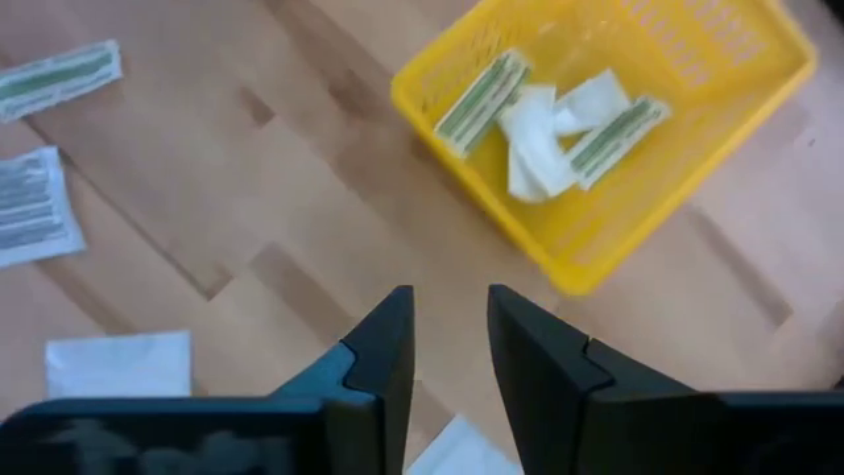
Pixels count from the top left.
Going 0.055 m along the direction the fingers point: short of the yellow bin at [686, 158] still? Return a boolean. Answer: true
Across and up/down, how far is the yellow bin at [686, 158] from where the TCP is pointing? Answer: 0.11 m to the right, 0.02 m up
